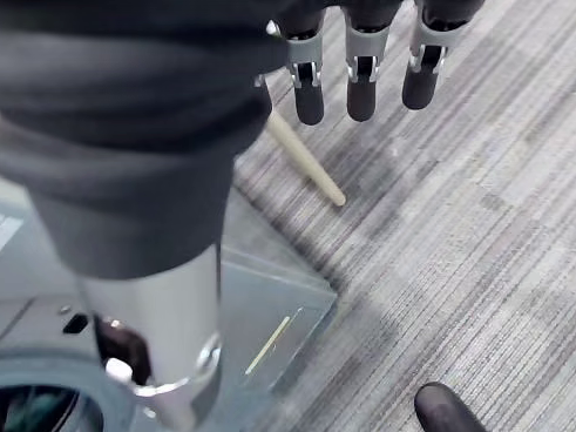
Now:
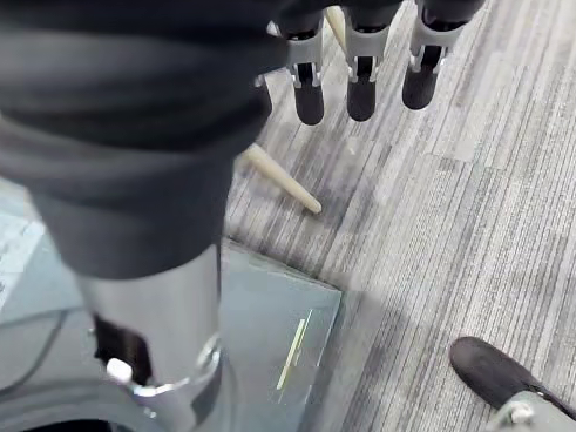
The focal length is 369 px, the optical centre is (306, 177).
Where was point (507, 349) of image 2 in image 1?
[483, 412]
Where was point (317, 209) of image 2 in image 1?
[340, 202]
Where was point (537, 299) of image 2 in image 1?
[535, 377]
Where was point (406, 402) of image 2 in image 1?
[366, 421]
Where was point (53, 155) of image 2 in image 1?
on the gripper
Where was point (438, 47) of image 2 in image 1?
on the gripper
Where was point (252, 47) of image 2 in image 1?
on the gripper
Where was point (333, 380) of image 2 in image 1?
[303, 373]
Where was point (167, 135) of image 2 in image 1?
on the gripper
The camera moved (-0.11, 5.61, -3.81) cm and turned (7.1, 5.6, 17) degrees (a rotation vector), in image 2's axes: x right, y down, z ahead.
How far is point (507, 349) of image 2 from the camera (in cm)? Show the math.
Same point in image 1: (483, 412)
Lens distortion: small
Without the rotation = (483, 412) rotated by (-7.1, -5.6, -17) degrees = (521, 406)
Shift in y = 406 − 349 = 57 px
Pixels from centre = 406 − 177 = 229 px
Depth = (focal length × move down − pixels from centre × move ahead) / shift = (369 × 5.61 − 229 × (-3.81)) / 57 = (2070.09 − (-872.49)) / 57 = 2942.58 / 57 = 51.6 cm
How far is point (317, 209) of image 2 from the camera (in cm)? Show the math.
Same point in image 1: (340, 202)
Lens distortion: small
Without the rotation = (340, 202) rotated by (-7.1, -5.6, -17) degrees = (317, 242)
Shift in y = 242 − 209 = 33 px
Pixels from centre = 242 − 177 = 65 px
Depth = (focal length × move down − pixels from centre × move ahead) / shift = (369 × 5.61 − 65 × (-3.81)) / 33 = (2070.09 − (-247.65)) / 33 = 2317.74 / 33 = 70.2 cm
